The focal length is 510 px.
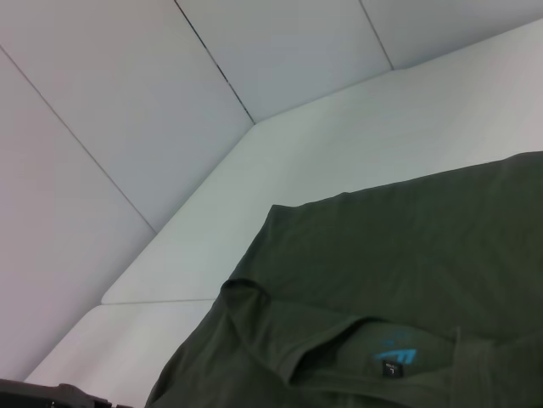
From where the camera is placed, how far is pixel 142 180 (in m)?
1.064

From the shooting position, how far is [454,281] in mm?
459

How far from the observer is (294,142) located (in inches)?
40.01

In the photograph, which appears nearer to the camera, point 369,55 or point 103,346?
point 103,346

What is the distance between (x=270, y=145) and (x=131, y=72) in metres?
0.324

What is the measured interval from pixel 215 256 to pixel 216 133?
478 mm

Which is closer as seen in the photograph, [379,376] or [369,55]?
[379,376]

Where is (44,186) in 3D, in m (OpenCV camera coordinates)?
(-0.416, -0.035, 0.929)

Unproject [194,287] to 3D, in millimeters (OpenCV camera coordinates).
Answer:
(-121, 120, 757)

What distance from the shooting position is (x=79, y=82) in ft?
3.262

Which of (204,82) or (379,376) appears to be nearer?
(379,376)

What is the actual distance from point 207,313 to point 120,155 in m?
0.495

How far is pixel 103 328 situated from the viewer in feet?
2.729

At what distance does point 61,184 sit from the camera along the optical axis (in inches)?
37.38

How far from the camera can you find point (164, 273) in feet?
2.847

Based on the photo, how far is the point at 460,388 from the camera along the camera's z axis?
372 mm

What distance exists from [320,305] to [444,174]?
0.215m

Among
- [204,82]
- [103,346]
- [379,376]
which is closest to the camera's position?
[379,376]

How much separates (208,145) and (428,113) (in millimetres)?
568

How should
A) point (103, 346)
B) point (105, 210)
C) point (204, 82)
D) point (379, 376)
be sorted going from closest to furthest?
point (379, 376) < point (103, 346) < point (105, 210) < point (204, 82)

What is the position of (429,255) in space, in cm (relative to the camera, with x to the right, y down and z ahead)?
(15.0, 4.8, 50.6)

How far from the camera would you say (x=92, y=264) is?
38.24 inches

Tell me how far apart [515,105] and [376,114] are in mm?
274
